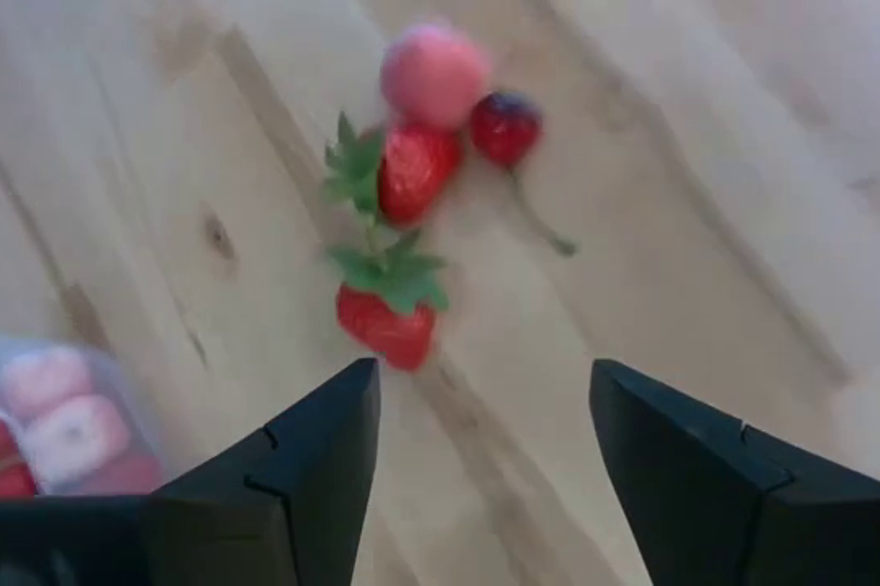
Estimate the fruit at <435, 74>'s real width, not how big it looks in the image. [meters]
0.031 m.
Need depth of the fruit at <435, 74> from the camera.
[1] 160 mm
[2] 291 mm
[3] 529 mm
[1]
